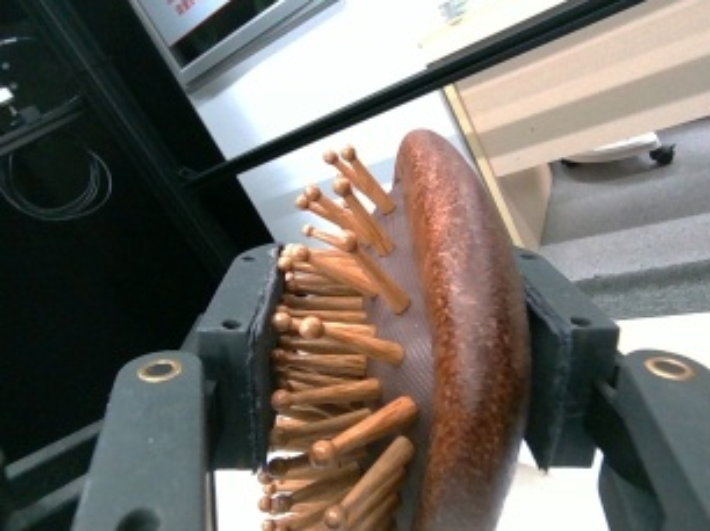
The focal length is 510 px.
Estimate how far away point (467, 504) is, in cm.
6.9
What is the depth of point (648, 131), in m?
1.165
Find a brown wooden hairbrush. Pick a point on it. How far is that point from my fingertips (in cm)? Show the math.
Where the fingertips would meet: pixel (382, 282), depth ≈ 11.2 cm
Brown wooden hairbrush: pixel (400, 355), depth ≈ 8.6 cm
Ahead = object depth − fingertip depth = 8.6 − 11.2 = -2.6 cm
Right of the fingertips ≈ 0.1 cm
Down from the fingertips ≈ 1.1 cm
Distance = √(ahead² + right² + down²) = √((-2.6)² + 0.1² + 1.1²) = 2.8 cm
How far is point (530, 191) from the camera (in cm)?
159.6
